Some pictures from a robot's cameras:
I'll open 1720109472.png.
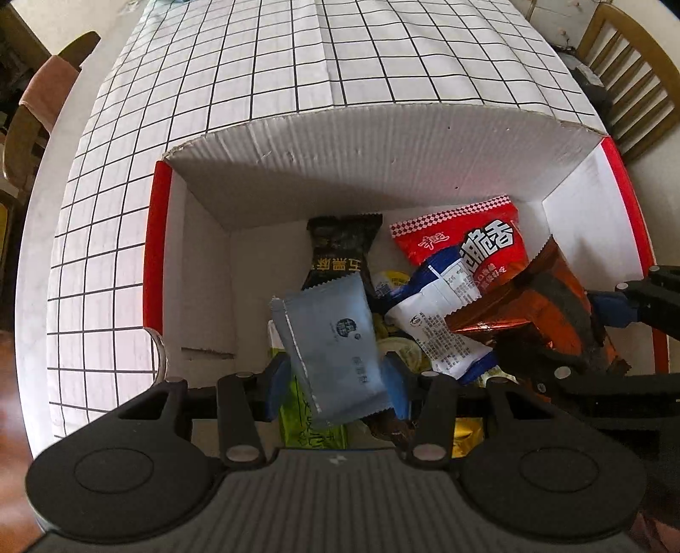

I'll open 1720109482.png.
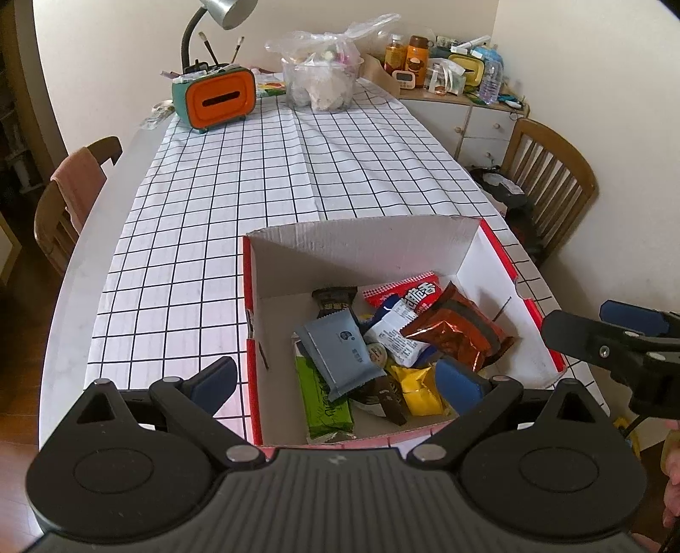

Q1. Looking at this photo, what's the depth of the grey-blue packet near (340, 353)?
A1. The depth is 30.9 centimeters.

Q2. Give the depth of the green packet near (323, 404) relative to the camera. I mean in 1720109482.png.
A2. Close to 29.5 centimeters.

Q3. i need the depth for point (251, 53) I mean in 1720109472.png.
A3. It's roughly 30.5 centimeters from the lens.

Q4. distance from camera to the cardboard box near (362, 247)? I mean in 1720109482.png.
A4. About 36.4 centimeters from the camera.

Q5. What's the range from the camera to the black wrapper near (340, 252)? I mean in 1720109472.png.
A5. About 20.1 centimeters.

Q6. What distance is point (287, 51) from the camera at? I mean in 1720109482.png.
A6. Looks like 68.3 centimeters.

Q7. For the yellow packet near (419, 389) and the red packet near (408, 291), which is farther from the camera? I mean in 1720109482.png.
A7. My answer is the red packet.

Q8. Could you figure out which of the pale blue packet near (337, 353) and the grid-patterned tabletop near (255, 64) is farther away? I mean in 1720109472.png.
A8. Farther: the grid-patterned tabletop

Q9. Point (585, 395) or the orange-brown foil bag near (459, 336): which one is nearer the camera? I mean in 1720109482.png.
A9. point (585, 395)

